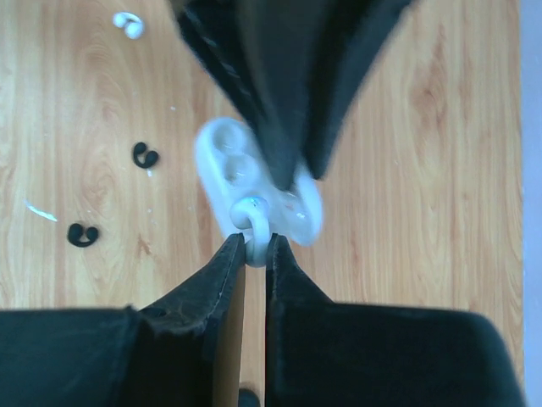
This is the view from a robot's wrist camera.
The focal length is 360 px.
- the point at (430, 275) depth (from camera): 466 mm
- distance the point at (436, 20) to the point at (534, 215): 290 mm
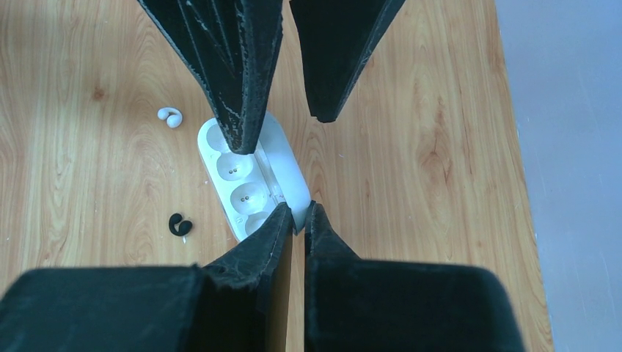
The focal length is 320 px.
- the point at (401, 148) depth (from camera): 442 mm
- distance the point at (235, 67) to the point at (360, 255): 346 mm
